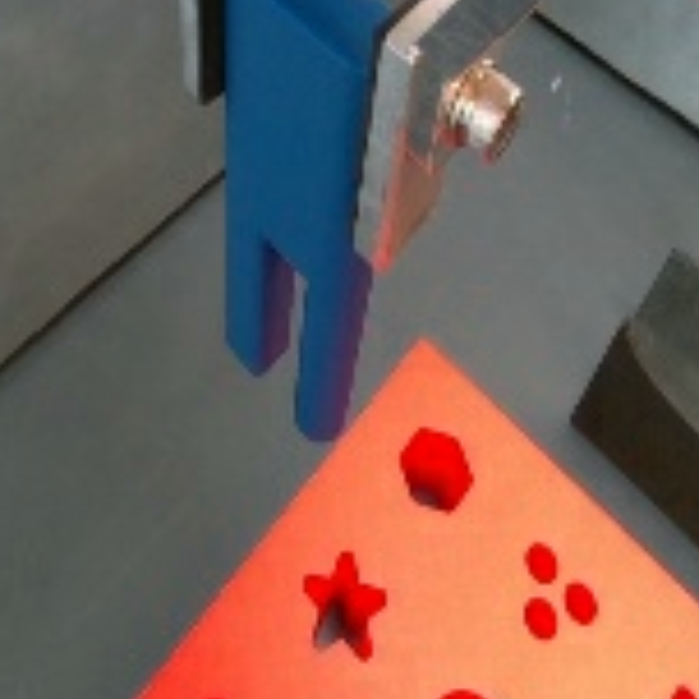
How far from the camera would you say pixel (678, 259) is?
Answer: 0.463 m
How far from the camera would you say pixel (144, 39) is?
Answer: 0.445 m
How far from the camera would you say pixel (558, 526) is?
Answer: 0.360 m
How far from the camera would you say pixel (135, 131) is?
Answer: 0.447 m
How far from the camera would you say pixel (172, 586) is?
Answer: 0.372 m
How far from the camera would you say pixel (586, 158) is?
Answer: 0.546 m
